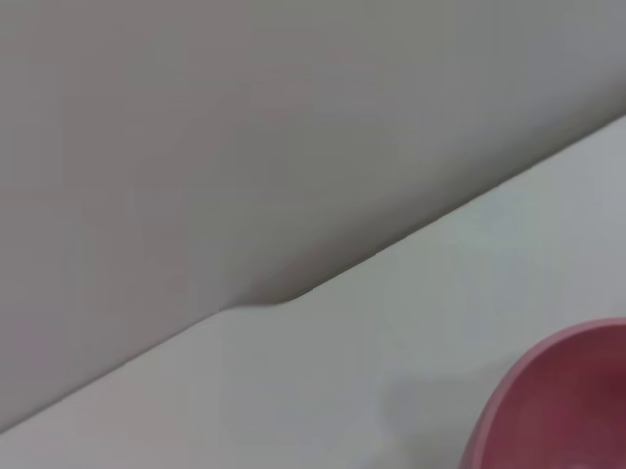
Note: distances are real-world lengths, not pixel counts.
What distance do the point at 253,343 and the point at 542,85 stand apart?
0.26 meters

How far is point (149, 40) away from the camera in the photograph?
26.1cm

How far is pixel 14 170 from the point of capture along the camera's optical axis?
0.28 metres

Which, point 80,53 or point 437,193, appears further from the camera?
point 437,193

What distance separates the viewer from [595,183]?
398 mm

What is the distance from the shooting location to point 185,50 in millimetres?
272

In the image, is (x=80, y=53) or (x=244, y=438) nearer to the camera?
(x=80, y=53)

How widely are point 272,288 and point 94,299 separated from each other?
0.404ft

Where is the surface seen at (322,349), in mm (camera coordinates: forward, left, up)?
(379, -10, -72)

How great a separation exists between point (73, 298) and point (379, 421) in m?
0.19

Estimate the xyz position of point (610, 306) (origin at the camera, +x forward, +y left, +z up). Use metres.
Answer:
(0.344, -0.174, -0.040)

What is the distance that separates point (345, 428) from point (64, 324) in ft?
0.58

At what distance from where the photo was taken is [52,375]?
38.4 centimetres

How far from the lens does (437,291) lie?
380mm

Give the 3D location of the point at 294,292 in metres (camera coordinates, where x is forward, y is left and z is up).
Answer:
(0.439, 0.009, -0.041)

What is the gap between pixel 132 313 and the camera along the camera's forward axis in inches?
14.81

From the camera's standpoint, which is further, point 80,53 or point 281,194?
point 281,194

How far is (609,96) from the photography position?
0.45 m

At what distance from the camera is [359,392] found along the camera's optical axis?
0.35 metres

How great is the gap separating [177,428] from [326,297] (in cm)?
12.5

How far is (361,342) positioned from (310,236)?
7.9cm
